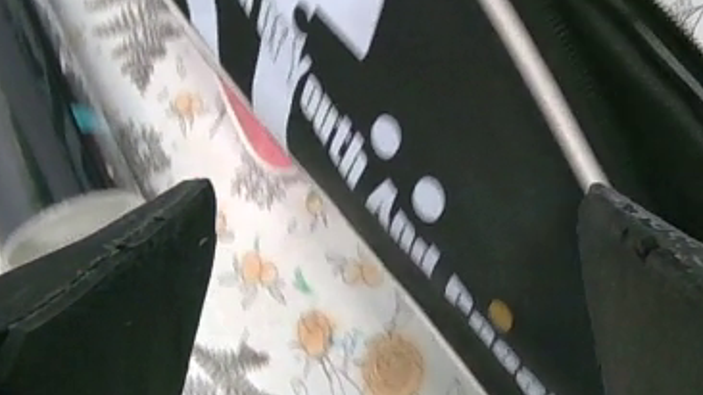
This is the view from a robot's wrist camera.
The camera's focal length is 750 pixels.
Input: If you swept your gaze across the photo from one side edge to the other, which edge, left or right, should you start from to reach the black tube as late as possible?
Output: right
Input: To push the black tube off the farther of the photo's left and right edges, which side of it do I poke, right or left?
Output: left
